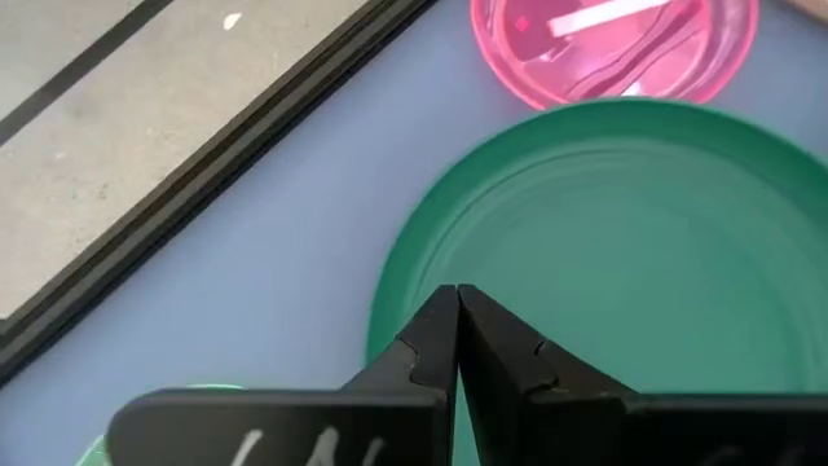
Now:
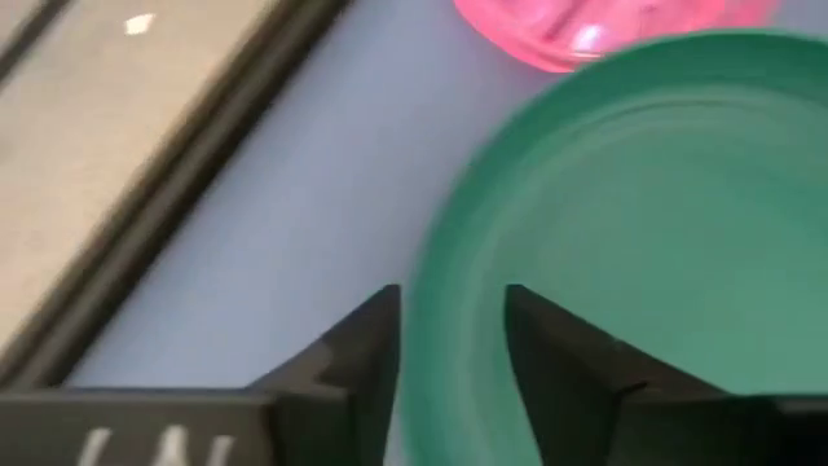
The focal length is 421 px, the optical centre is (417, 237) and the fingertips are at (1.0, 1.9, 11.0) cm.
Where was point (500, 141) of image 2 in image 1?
[472, 158]
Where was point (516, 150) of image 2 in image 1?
[485, 168]
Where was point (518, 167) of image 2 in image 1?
[485, 181]
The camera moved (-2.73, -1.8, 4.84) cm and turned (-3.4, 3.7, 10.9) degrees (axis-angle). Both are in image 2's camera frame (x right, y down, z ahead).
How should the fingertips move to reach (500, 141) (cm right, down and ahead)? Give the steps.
Match in image 1: (472, 158)
Lens distortion: small
Without the rotation = (472, 158) rotated by (3.4, -3.7, -10.9) degrees = (427, 126)
Disparity in x = 427 − 500 = -73 px
Pixels from centre = 427 − 417 = 10 px
Depth = (focal length × move right − pixels from centre × move ahead) ÷ disparity = (421 × (-2.73) − 10 × 4.84) ÷ (-73) = (-1149.33 − 48.4) ÷ (-73) = -1197.73 ÷ (-73) = 16.4 cm
Right of the camera = (x − centre x) × depth ÷ focal length = (500 − 417) × 16.4 ÷ 421 = 3.2 cm
Down from the camera = (y − centre y) × depth ÷ focal length = (141 − 237) × 16.4 ÷ 421 = -3.7 cm
From the fingertips = (right, down, depth) − fingertips = (3.2, -3.7, 16.4) − (1.0, 1.9, 11.0) = (2.2, -5.6, 5.4) cm
Is that point where the fingertips would close? no
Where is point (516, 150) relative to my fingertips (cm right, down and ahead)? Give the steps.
Match in image 1: (485, 168)
Lens distortion: small
Without the rotation = (485, 168) rotated by (3.4, -3.7, -10.9) degrees = (442, 134)
Disparity in x = 442 − 516 = -74 px
Pixels from centre = 442 − 417 = 25 px
Depth = (focal length × move right − pixels from centre × move ahead) ÷ disparity = (421 × (-2.73) − 25 × 4.84) ÷ (-74) = (-1149.33 − 121) ÷ (-74) = -1270.33 ÷ (-74) = 17.2 cm
Right of the camera = (x − centre x) × depth ÷ focal length = (516 − 417) × 17.2 ÷ 421 = 4.0 cm
Down from the camera = (y − centre y) × depth ÷ focal length = (150 − 237) × 17.2 ÷ 421 = -3.6 cm
From the fingertips = (right, down, depth) − fingertips = (4.0, -3.6, 17.2) − (1.0, 1.9, 11.0) = (3.0, -5.5, 6.2) cm
Is that point where the fingertips would close? no
